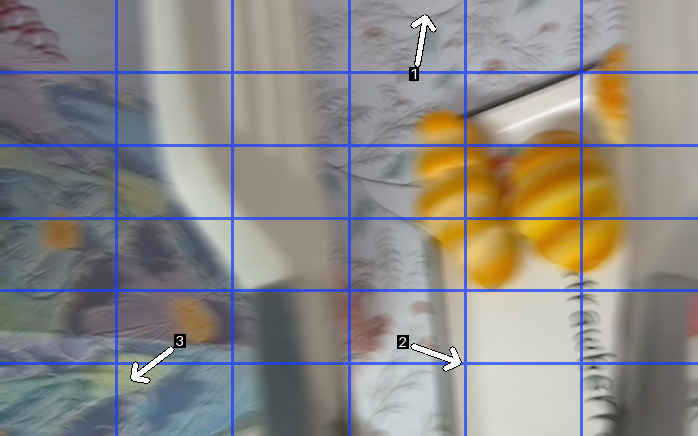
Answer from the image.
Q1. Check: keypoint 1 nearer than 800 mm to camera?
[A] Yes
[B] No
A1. A

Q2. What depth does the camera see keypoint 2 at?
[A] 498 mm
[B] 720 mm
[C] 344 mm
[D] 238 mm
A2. C

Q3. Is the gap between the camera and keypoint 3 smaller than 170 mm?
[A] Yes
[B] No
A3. B

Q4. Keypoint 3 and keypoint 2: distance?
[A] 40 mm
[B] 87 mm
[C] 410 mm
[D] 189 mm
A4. D

